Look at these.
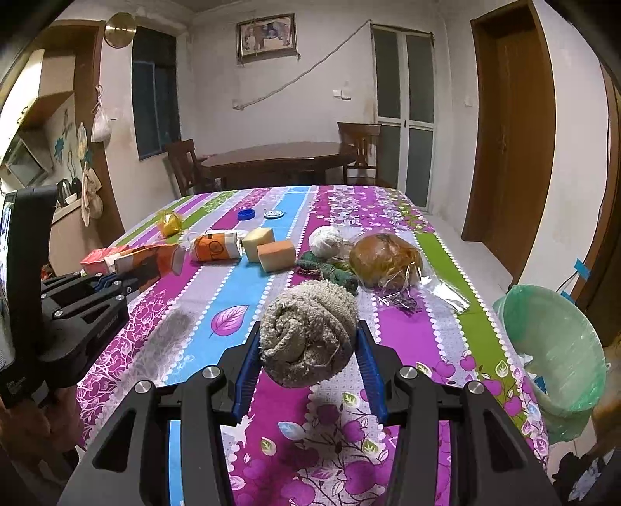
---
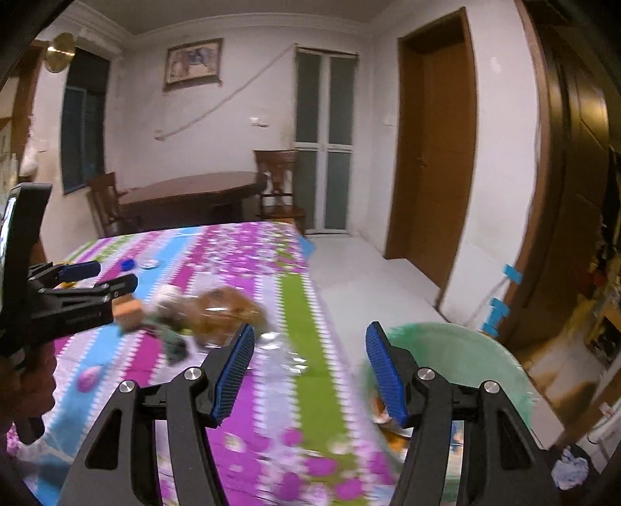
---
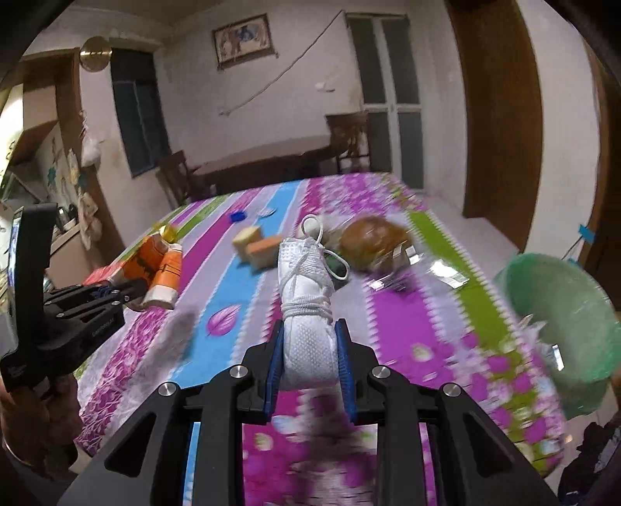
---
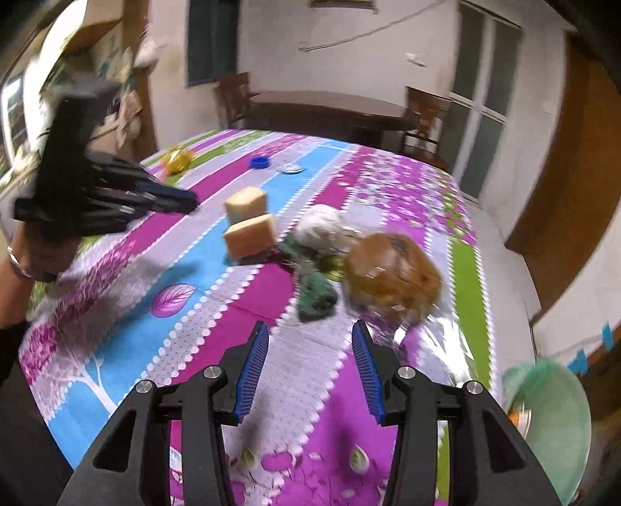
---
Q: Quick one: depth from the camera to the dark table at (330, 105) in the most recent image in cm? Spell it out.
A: one hundred five centimetres
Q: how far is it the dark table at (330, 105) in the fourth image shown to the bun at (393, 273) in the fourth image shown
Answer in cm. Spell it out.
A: one hundred twenty-one centimetres
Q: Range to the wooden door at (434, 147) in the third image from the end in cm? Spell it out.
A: one hundred fifty-seven centimetres
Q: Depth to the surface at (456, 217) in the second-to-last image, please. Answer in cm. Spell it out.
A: one hundred ninety centimetres
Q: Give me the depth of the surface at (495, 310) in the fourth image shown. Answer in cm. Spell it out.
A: one hundred ten centimetres
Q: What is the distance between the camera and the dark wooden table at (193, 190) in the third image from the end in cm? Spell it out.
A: one hundred twenty centimetres
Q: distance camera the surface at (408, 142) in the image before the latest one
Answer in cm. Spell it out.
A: two hundred thirteen centimetres
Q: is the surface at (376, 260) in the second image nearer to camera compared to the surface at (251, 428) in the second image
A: no
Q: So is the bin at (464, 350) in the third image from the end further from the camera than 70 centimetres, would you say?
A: no
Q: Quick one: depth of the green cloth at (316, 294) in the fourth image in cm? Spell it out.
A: nineteen centimetres
